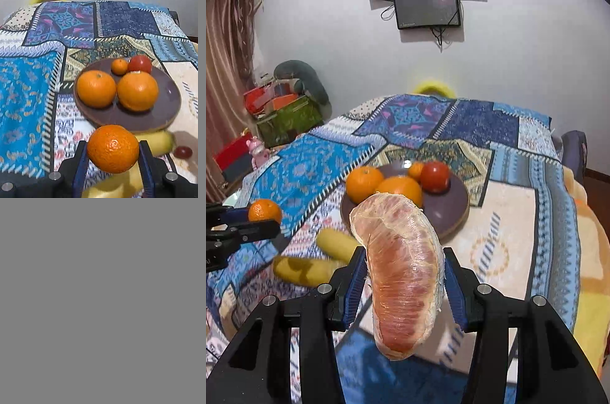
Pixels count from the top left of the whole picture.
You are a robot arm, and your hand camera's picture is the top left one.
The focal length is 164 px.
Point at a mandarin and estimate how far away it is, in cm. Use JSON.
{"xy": [113, 149], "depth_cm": 10.0}
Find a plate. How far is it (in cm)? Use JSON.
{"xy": [169, 103], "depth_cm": 28.2}
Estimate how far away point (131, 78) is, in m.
0.251
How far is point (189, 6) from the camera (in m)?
1.408
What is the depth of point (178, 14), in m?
1.474
